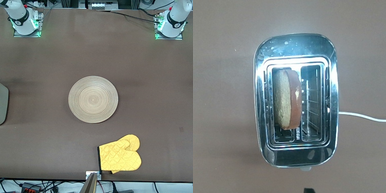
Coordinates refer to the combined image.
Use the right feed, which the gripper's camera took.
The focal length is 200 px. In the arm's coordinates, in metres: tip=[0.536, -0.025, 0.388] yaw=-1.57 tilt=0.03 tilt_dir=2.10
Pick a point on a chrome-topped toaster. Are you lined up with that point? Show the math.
Chrome-topped toaster: at (300, 155)
Where the gripper would land: (257, 137)
Gap right in the picture: about 0.081 m
Gap up in the picture: about -0.034 m
Picture right, in the arm's axes = (cos(yaw), sin(yaw)) = (cos(-1.57), sin(-1.57)) = (0.001, -1.000)
Picture up, in the arm's axes = (-sin(yaw), cos(yaw)) = (1.000, 0.001)
Move = gap right * picture right + gap up * picture up = 0.081 * (0.001, -1.000) + (-0.034) * (1.000, 0.001) = (-0.034, -0.081) m
Goal = tip + move = (0.536, -0.025) + (-0.034, -0.081) = (0.502, -0.106) m
Distance to move = sqrt((-0.034)^2 + (-0.081)^2) = 0.088 m
Lined up (within 0.02 m)? 0.088 >= 0.02, so no
